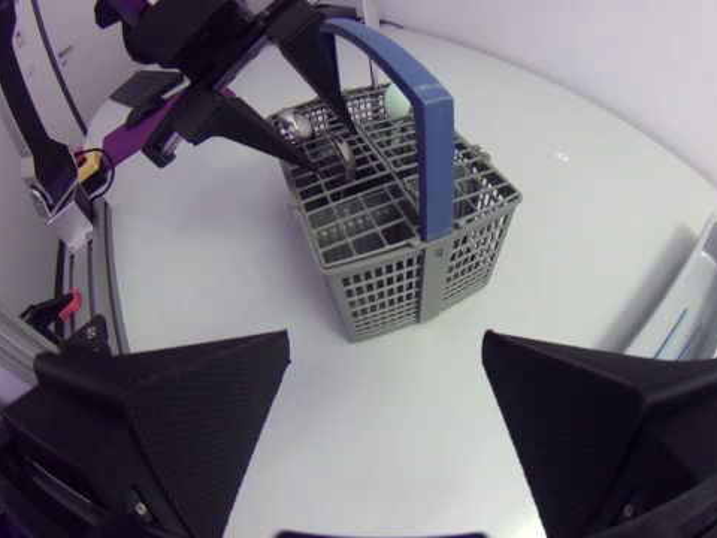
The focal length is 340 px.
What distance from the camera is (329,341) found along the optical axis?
0.301 m

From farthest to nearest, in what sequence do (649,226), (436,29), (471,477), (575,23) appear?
(436,29) → (575,23) → (649,226) → (471,477)

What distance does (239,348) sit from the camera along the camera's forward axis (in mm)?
76

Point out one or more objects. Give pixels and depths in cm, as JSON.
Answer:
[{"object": "blue handle", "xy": [426, 135], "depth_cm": 14.5}]

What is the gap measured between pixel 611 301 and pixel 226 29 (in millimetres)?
401

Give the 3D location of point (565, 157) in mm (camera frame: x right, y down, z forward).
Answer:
(305, -164, 417)

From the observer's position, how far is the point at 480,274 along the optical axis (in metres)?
0.281

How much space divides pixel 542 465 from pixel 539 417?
13 millimetres

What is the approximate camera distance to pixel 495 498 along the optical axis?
202 millimetres

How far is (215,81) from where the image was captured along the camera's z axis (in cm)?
16.4

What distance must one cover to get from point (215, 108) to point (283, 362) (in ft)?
0.486

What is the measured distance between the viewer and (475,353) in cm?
27.6

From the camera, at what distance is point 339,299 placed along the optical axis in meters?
0.224

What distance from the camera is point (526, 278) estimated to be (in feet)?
1.025

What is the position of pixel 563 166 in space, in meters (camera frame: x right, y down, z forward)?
(0.291, -0.145, 0.405)

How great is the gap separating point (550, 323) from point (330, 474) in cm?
23.6

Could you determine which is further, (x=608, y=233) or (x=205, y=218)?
(x=205, y=218)
